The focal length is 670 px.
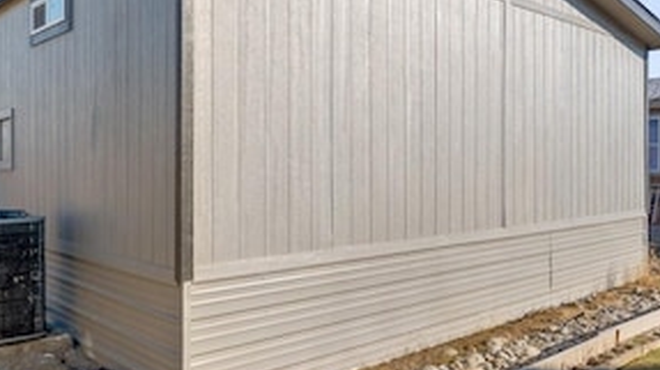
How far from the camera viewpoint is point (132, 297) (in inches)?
190

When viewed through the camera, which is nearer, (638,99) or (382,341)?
(382,341)

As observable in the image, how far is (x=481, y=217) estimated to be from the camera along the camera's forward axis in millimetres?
6233

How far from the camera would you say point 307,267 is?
15.7ft

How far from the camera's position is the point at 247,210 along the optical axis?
14.7 feet

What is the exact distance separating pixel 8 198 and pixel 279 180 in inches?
153

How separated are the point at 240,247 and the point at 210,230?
0.84 ft

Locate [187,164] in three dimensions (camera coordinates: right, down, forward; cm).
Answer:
(-85, -13, 416)

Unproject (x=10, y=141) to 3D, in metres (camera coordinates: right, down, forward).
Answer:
(-3.21, -0.46, 7.12)

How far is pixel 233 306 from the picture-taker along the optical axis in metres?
4.40

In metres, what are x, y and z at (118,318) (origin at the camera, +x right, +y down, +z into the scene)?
(-1.49, 0.94, 5.01)

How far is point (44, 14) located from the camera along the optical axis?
6.23 m

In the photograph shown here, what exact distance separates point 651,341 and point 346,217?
3.02 metres

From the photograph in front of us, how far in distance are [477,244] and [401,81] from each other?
5.89ft

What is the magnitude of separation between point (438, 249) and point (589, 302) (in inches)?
111

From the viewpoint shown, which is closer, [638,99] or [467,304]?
[467,304]

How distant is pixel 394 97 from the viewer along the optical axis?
5.38 meters

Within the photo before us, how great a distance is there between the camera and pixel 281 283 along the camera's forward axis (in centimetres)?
466

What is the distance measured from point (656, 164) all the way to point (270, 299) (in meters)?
13.8

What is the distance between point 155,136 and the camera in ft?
14.6
